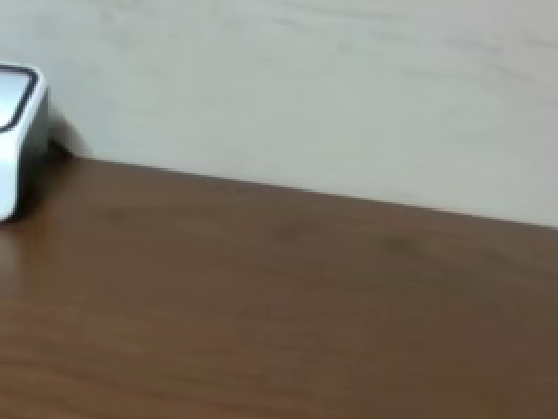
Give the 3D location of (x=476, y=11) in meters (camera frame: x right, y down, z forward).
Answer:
(0.148, -0.149, 0.555)

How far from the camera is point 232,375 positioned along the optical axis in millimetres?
372

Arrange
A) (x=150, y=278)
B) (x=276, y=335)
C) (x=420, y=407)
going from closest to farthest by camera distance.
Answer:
(x=420, y=407) → (x=276, y=335) → (x=150, y=278)

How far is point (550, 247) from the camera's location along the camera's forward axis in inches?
23.10

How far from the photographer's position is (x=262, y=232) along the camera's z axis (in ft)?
1.748

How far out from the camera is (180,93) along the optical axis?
0.590 metres

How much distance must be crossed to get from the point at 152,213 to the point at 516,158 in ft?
1.006

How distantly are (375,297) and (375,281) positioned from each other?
0.021 meters

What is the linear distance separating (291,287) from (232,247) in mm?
62

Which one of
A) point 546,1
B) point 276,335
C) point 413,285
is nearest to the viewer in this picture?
point 276,335

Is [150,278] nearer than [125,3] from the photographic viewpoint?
Yes

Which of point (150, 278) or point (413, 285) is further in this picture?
point (413, 285)

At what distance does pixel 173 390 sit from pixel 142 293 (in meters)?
0.094

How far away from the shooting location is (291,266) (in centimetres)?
49.5

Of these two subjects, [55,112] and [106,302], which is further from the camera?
[55,112]

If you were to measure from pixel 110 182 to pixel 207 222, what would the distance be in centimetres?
10.2

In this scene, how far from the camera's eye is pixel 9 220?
0.489 meters

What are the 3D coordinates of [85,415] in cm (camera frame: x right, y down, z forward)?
(-9.6, 10.2, 32.4)

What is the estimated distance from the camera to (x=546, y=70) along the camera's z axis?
57.2 cm

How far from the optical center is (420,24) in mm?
560

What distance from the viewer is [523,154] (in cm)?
60.1

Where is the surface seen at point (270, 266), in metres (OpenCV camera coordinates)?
(-0.007, 0.041, 0.490)

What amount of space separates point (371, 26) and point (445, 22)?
0.055 meters
